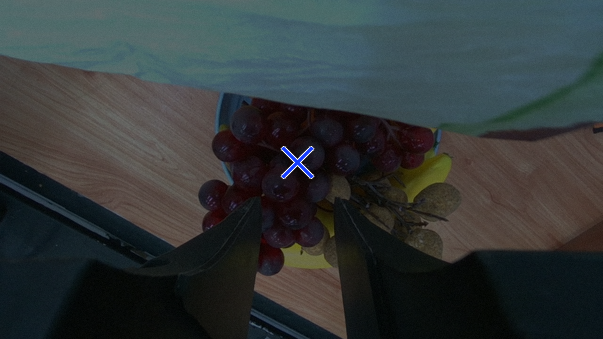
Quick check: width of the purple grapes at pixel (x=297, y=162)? 0.8 inches
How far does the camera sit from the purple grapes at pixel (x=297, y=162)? 6.6 inches
